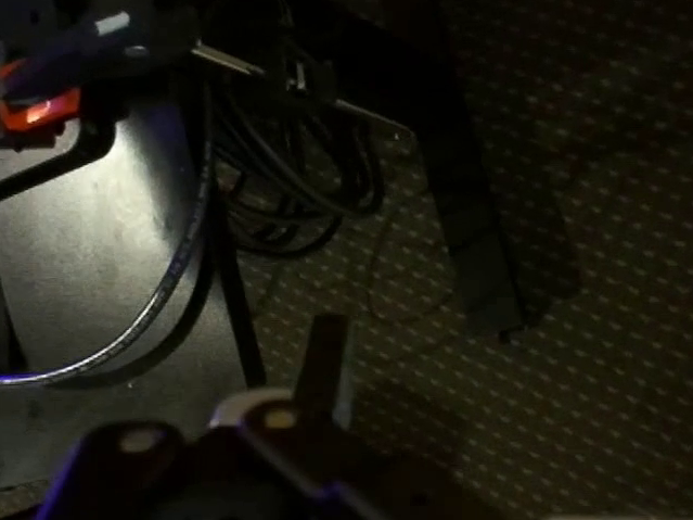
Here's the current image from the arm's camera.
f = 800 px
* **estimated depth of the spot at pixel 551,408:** 1033 mm
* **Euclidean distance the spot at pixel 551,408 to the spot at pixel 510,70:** 453 mm
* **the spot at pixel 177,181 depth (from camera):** 358 mm
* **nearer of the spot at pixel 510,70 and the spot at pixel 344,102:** the spot at pixel 344,102
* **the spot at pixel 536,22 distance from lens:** 1021 mm
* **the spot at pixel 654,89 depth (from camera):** 954 mm
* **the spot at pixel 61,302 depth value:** 392 mm
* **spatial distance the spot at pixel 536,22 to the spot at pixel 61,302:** 806 mm
